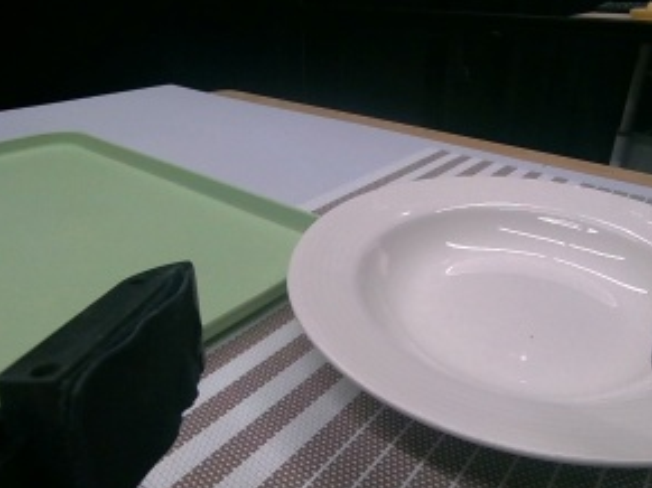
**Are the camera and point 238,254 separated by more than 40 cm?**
no

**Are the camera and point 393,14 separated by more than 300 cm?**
no

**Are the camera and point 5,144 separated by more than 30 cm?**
yes

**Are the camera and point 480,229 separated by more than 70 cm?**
no

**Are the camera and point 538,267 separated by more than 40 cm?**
no

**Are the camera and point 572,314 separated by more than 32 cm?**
no

